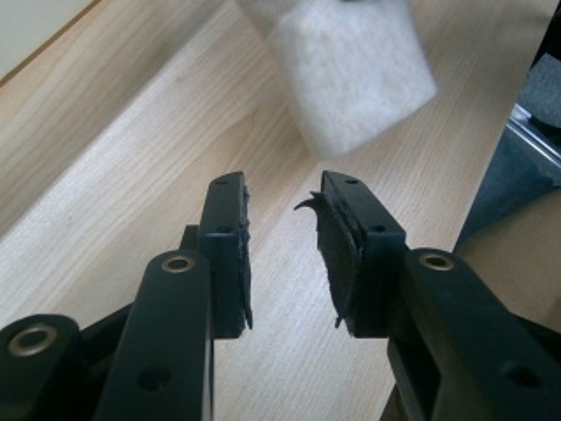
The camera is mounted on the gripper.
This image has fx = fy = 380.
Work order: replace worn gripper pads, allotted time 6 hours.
Distance from pixel (461, 244) to the spot at (355, 71)? Use a full sentence.
The 3D distance between the spot at (355, 71) and pixel (461, 244) comes to 17.6 cm.
How distant is pixel (239, 71) from pixel (416, 71)? Use a full sentence.
The actual distance between pixel (416, 71) and pixel (239, 71) is close to 9.0 cm.
depth check: pixel (109, 260) vs pixel (176, 392), which is farther
Use a full sentence.
Between pixel (176, 392) and pixel (109, 260), the one that lies farther from the camera is pixel (109, 260).
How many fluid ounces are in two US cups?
16 fluid ounces
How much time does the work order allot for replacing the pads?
The work order allots 6 hours.
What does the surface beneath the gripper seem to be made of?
It seems to be made of light wood or a wood-grain laminate.
Which has the larger distance to the camera, pixel (521, 202) or the spot at (355, 71)? Use a full sentence.
Between pixel (521, 202) and the spot at (355, 71), the one lying at greater depth is pixel (521, 202).
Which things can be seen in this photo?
A pair of black gripper jaws, a soft-looking whitish object, a pale surface with a grain pattern, and some blue material at the right are in view.
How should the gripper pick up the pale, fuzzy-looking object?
Close the jaws on it gently from both sides, so that it isn't crushed or torn.
